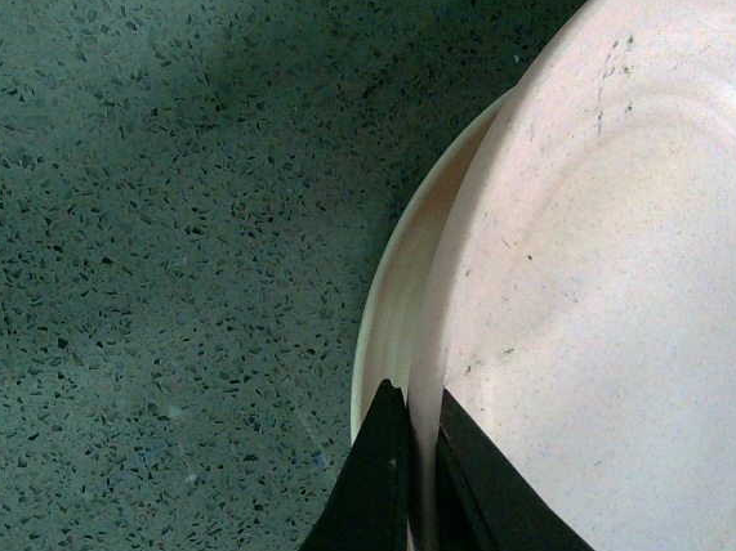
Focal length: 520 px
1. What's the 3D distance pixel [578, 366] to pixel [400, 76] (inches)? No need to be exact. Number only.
4
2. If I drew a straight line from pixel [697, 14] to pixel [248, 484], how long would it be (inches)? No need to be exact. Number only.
7
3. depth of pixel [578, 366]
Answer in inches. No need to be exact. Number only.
5
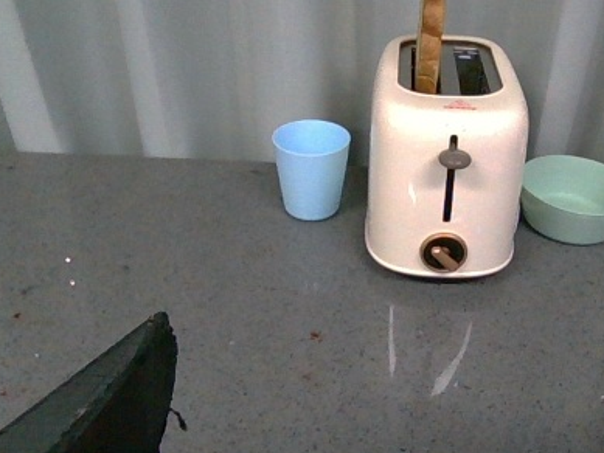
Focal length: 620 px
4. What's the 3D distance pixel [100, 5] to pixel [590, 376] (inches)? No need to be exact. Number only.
24
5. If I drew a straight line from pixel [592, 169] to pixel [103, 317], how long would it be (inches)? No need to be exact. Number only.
20
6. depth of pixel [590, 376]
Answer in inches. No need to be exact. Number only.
18
